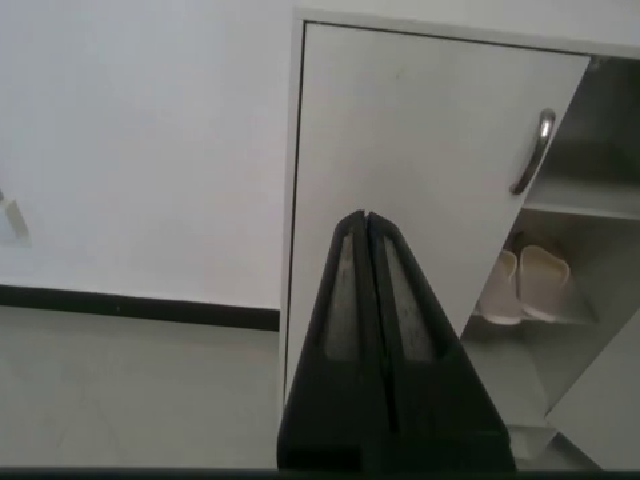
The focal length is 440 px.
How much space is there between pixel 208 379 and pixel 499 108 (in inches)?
29.92

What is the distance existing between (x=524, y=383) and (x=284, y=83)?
0.69 metres

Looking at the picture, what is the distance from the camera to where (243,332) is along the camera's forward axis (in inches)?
38.43

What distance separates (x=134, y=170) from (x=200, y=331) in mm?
394

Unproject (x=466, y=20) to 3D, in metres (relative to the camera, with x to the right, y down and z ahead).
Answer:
(0.115, -0.172, 0.340)

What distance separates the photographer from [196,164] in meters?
0.73

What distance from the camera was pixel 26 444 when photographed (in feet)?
2.58

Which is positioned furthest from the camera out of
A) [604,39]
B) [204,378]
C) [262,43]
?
[204,378]

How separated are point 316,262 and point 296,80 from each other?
0.668 feet

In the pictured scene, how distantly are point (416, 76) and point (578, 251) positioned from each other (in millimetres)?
533

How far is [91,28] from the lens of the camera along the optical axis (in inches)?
24.03

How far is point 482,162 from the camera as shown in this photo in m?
0.41

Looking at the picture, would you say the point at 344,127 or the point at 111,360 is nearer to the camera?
the point at 344,127

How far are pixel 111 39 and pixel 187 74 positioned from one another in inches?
4.29

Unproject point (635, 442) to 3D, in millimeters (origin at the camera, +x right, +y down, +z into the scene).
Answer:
(468, 300, 626)

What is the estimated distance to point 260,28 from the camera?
0.60 metres

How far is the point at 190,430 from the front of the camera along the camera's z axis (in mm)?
821

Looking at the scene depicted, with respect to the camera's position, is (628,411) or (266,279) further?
(266,279)

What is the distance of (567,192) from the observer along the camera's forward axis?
0.56 m

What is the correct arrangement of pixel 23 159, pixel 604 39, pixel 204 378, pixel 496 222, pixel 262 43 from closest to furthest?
pixel 604 39 → pixel 496 222 → pixel 262 43 → pixel 23 159 → pixel 204 378

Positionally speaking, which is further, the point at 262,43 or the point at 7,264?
the point at 7,264

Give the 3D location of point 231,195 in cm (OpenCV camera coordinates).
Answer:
(-15.5, -7.8, 76.6)

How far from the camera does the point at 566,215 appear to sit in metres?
0.76
